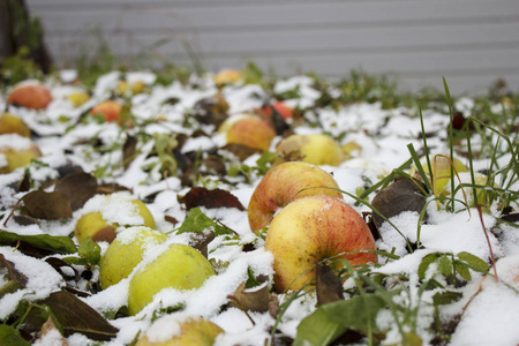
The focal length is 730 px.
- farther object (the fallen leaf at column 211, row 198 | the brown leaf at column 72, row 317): The fallen leaf.
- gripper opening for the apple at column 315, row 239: 2.7 inches.
